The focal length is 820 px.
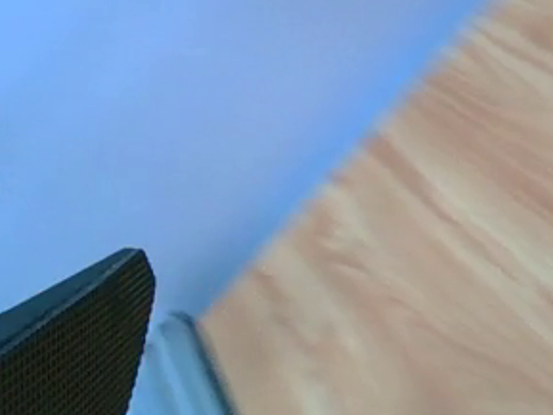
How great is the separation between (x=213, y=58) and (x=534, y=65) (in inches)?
11.59

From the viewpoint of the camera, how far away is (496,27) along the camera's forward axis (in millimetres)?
755

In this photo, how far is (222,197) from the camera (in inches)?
33.23

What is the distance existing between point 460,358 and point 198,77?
1.185 ft

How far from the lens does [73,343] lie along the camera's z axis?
12.1 centimetres

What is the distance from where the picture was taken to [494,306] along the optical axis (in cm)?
59.0

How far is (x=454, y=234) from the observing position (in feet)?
2.160

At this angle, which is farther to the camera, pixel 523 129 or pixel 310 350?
pixel 310 350

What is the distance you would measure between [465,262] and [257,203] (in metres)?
0.284

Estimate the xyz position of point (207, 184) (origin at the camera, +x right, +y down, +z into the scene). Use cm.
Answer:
(-6.4, -2.4, 83.4)

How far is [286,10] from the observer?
2.534 feet

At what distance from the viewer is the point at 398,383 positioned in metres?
0.618

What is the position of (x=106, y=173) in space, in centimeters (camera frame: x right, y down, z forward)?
(-15.4, -3.3, 79.7)

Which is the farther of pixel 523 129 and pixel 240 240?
pixel 240 240

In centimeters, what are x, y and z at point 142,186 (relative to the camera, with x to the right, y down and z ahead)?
(-12.4, -2.1, 81.3)

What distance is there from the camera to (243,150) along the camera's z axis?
826 mm

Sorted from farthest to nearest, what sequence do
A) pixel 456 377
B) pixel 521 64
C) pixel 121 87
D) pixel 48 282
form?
pixel 48 282 → pixel 121 87 → pixel 521 64 → pixel 456 377

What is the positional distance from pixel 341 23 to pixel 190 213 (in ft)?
0.787

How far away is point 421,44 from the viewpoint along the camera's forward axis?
82.5 centimetres

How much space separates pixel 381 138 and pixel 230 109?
0.485 ft

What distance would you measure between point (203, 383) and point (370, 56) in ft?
1.158

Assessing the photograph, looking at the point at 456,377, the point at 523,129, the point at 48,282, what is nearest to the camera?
the point at 456,377

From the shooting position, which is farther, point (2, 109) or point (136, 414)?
point (136, 414)
